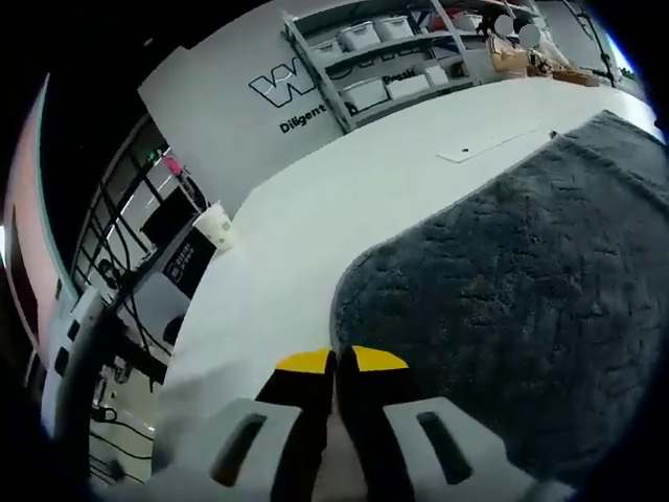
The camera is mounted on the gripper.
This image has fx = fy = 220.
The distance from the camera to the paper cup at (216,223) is 36.6cm.
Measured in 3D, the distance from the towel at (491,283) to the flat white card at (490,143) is 24.5cm.
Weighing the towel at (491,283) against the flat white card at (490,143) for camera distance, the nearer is the towel.
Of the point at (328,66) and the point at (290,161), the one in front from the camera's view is the point at (328,66).
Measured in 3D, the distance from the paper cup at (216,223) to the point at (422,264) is 37.1cm.
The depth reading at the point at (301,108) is 200.5cm.
